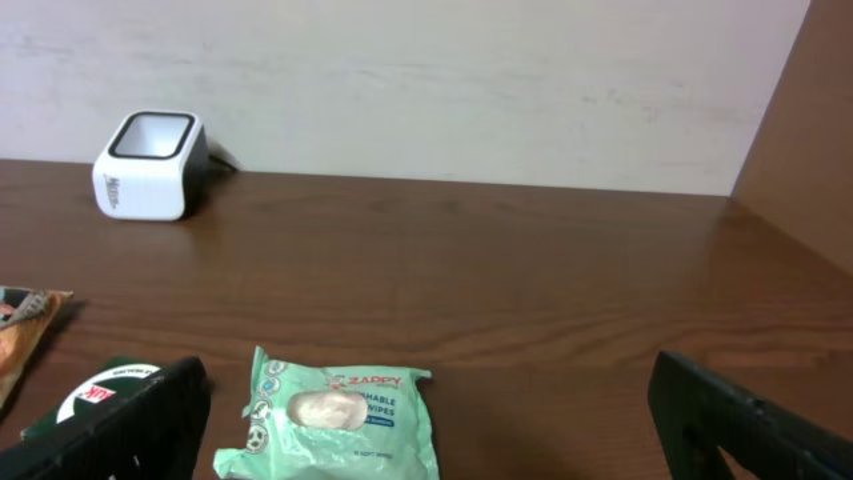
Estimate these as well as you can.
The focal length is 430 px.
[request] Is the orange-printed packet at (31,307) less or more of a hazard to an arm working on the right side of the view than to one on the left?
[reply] less
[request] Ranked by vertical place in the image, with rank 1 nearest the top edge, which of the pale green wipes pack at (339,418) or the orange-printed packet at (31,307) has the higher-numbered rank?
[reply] the pale green wipes pack
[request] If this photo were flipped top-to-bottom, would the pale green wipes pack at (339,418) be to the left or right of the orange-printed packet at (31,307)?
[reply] right
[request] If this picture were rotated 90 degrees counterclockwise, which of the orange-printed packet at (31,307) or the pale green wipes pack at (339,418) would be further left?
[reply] the orange-printed packet
